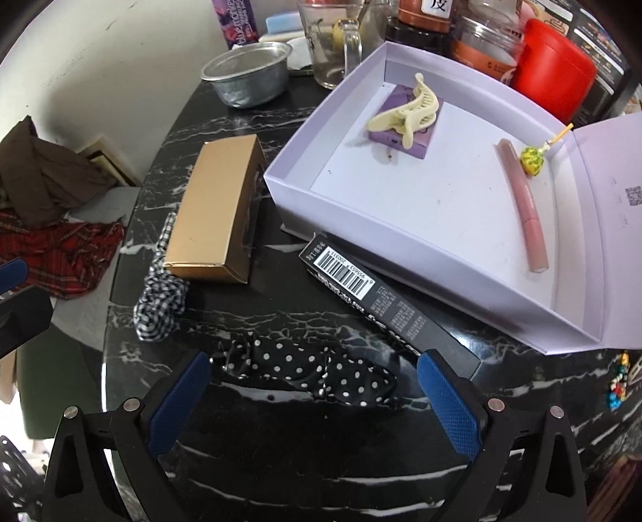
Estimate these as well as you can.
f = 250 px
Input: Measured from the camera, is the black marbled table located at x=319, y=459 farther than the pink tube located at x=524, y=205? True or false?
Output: false
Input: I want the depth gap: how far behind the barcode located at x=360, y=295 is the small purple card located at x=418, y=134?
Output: It's 4.6 cm farther away.
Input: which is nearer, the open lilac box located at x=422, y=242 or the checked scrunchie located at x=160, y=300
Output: The open lilac box is nearer the lens.
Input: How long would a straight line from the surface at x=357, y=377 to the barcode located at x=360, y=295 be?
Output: The distance is about 4.2 cm.
